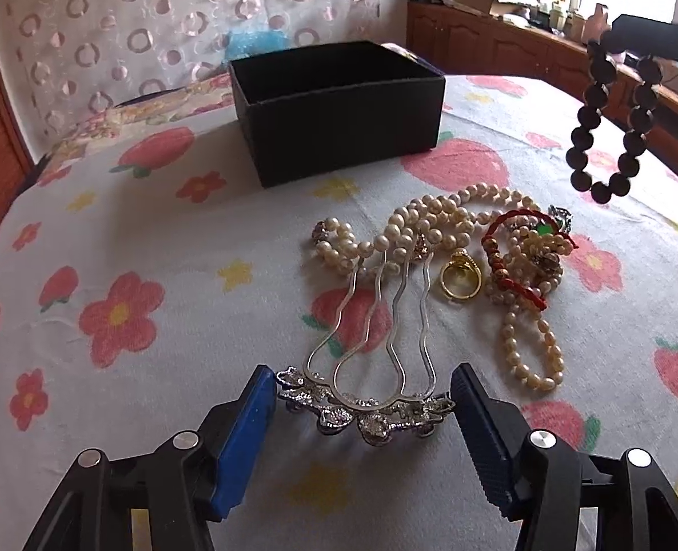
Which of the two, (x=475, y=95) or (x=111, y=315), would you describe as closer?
(x=111, y=315)

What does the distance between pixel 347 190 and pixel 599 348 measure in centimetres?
16.5

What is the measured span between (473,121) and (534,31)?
143.7 centimetres

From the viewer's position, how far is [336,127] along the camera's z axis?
0.652 ft

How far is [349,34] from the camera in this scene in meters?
1.78

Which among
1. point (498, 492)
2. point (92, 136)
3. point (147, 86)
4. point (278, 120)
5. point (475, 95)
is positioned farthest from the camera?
point (147, 86)

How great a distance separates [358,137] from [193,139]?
0.509ft

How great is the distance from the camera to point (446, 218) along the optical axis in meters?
0.18

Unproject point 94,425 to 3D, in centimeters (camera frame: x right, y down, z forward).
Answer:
(-10.9, 6.5, 11.7)

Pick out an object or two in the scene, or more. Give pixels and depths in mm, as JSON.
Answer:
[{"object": "floral sheet", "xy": [148, 258], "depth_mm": 180}]

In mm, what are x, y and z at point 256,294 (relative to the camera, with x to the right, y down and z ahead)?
(-38, 9, 160)

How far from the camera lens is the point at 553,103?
0.33 metres

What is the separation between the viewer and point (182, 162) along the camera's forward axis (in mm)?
247

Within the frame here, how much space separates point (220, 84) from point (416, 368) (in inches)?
53.48

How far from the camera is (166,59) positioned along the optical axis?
1526mm

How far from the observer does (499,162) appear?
0.754 ft

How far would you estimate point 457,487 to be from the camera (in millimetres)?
101

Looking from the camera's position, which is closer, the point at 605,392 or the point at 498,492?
the point at 498,492
